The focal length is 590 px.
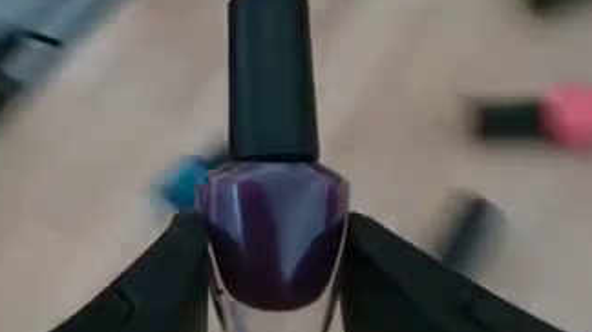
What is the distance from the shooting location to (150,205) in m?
0.304

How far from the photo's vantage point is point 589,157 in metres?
0.261

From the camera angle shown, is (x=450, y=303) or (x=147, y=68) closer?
(x=450, y=303)

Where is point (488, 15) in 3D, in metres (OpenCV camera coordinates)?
(0.104, -0.083, 0.336)

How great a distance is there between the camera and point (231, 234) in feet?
0.308

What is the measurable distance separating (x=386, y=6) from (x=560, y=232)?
0.586 feet

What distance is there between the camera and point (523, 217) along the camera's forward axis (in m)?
0.251

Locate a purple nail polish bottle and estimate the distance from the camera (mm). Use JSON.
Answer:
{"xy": [273, 228], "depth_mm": 92}

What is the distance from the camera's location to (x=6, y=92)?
1.257 ft

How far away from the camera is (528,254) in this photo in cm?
24.0

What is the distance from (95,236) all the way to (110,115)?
96 millimetres

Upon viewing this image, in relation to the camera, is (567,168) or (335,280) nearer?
(335,280)

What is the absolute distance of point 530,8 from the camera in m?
0.330

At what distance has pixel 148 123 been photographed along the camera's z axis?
1.146ft

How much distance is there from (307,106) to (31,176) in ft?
0.978

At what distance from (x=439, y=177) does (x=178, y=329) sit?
222 mm

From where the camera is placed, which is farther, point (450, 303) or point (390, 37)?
point (390, 37)

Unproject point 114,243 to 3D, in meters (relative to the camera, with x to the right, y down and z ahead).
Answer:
(-0.093, 0.040, 0.294)
